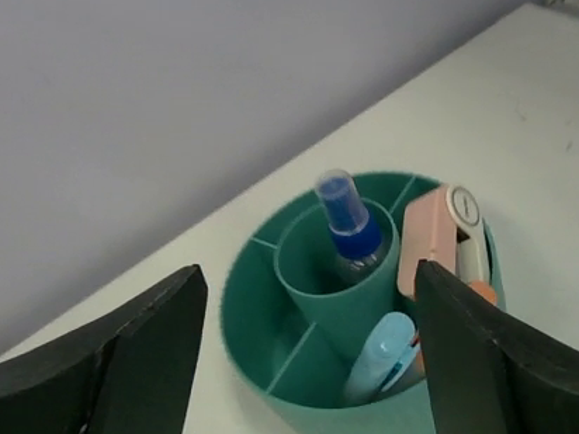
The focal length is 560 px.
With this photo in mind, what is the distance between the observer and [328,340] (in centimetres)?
27.1

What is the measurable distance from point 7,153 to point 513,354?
1.425 feet

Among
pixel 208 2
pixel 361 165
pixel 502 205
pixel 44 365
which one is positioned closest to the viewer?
pixel 44 365

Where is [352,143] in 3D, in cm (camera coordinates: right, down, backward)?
(5.7, -6.6, -50.1)

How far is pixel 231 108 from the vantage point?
0.49 meters

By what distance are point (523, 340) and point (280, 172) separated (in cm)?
43.3

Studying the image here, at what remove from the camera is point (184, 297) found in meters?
0.13

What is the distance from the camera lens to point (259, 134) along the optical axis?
516 millimetres

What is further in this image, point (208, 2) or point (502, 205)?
point (208, 2)

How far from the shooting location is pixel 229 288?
12.29 inches

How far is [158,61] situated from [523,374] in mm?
420

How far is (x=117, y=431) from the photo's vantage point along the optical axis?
0.09 m

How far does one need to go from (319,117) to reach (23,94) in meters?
0.25

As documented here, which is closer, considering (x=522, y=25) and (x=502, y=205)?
(x=502, y=205)

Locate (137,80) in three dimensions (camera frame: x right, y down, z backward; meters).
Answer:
(-0.120, -0.108, -0.445)

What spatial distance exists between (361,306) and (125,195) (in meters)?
0.30

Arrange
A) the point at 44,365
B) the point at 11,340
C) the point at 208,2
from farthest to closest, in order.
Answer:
the point at 11,340
the point at 208,2
the point at 44,365

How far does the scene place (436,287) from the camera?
12.5 centimetres

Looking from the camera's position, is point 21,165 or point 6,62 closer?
point 6,62

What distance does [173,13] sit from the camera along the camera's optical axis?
1.411ft

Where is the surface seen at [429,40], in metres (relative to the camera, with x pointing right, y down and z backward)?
(0.140, -0.178, -0.544)

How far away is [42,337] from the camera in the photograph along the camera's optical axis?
1.640 feet

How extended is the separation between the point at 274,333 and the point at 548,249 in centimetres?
18.3
